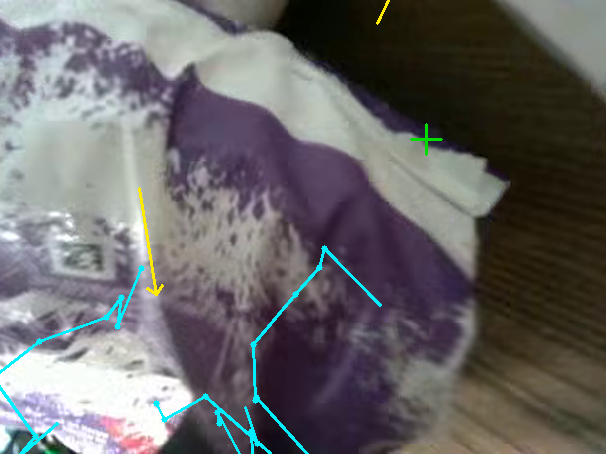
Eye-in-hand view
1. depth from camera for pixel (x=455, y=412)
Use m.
0.100 m
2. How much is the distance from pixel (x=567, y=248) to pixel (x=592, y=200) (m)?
0.010 m
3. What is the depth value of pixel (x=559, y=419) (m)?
0.084 m
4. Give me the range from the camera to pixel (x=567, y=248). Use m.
0.077 m
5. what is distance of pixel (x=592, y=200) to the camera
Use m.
0.073 m
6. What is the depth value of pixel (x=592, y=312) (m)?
0.077 m
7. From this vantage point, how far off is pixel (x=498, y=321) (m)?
0.088 m
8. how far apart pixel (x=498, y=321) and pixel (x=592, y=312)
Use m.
0.016 m
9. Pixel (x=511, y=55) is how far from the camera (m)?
0.077 m
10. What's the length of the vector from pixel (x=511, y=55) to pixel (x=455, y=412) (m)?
0.078 m
